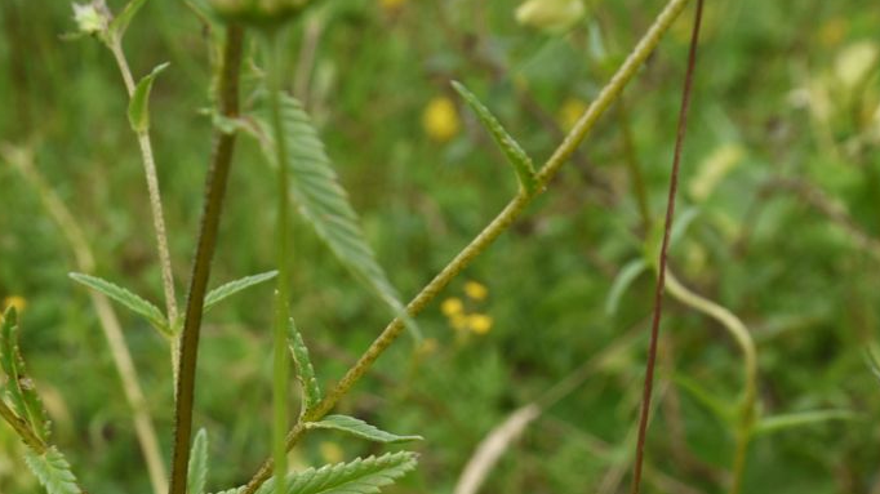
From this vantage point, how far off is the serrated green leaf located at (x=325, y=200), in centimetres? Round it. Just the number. 23
